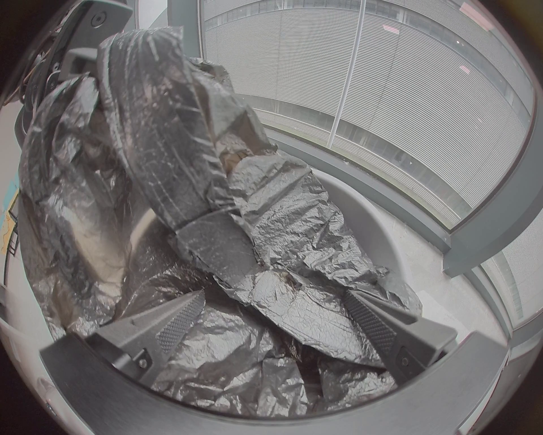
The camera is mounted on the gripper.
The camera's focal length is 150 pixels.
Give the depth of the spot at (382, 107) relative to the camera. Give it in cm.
about 31.3 centimeters
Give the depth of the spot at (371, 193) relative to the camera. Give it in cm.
about 44.4 centimeters
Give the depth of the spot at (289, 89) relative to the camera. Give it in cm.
about 45.6 centimeters
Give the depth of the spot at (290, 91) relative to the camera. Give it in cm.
about 46.1 centimeters
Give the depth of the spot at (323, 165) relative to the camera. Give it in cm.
about 50.7 centimeters
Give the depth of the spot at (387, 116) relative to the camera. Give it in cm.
about 32.0 centimeters
